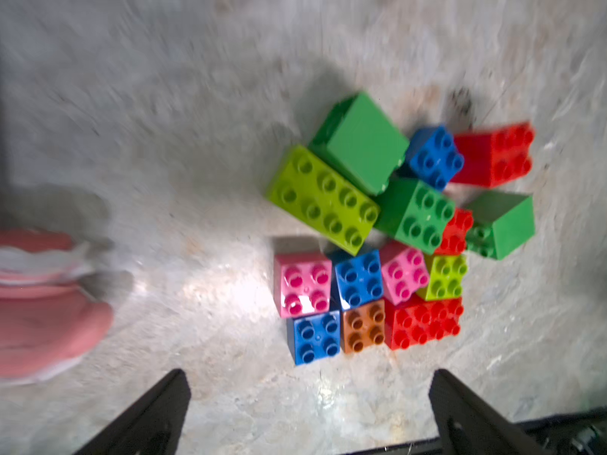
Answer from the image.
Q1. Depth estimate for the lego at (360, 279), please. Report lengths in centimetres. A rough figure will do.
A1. about 16 cm

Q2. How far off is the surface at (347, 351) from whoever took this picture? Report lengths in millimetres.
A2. about 175 mm

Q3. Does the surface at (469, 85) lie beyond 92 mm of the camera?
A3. yes

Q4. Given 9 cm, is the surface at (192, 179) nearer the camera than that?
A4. no

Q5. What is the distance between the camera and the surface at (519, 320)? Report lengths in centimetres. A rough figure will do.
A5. about 26 cm

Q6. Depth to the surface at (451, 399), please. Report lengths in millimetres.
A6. about 79 mm

